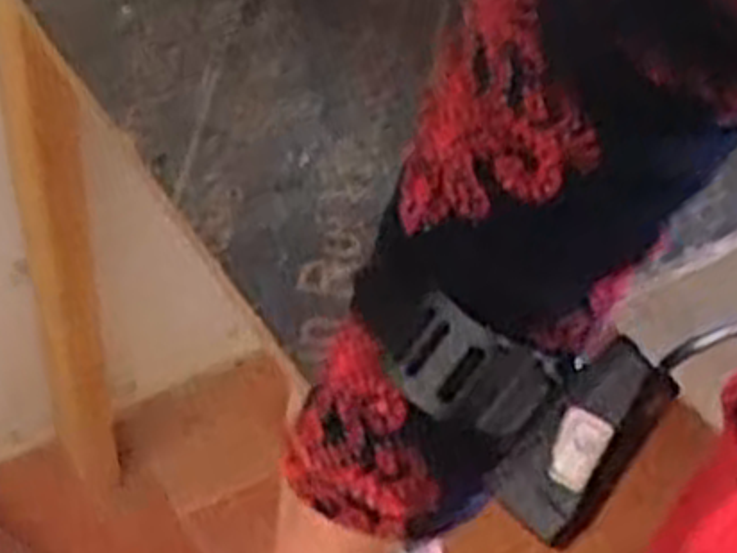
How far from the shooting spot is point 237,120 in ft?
2.571

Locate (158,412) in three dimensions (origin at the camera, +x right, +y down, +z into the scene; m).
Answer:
(-0.231, 0.150, 1.526)

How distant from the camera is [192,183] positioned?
2.412 ft

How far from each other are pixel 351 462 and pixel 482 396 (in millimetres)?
50

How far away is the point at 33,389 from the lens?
149.0 cm

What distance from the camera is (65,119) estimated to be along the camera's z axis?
1.119 m

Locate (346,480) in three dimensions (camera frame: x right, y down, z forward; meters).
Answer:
(-0.008, 0.070, 0.485)

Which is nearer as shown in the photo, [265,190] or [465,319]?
[465,319]

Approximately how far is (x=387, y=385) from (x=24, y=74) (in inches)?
26.50

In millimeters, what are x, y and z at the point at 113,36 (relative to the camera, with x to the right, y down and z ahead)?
(-149, -141, 808)

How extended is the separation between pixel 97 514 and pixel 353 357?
0.933 metres

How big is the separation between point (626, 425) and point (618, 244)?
0.060 meters

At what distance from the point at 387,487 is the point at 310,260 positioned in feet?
0.789

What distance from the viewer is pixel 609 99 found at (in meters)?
0.455

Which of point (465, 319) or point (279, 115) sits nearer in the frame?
point (465, 319)

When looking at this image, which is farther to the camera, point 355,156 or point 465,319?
point 355,156

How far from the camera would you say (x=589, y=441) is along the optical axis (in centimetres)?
46.5

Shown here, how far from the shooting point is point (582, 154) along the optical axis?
44.5 cm

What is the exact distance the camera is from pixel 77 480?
1.356 m

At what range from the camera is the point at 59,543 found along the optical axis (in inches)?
52.93

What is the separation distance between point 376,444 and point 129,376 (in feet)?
3.484
